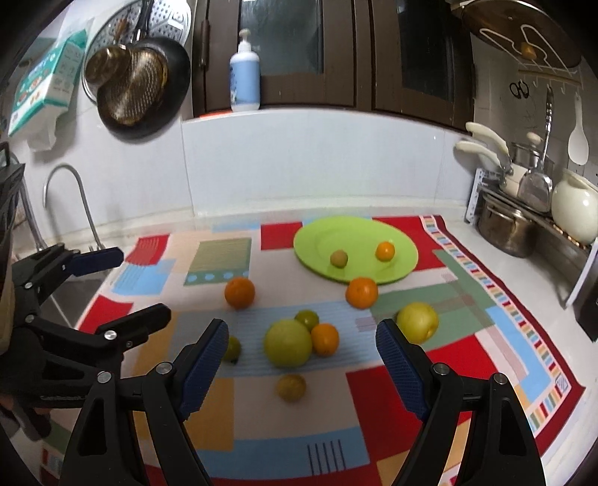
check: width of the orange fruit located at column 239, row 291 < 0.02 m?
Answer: no
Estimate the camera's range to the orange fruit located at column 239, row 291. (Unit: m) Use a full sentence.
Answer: In camera coordinates, the orange fruit located at column 239, row 291 has a depth of 0.273 m.
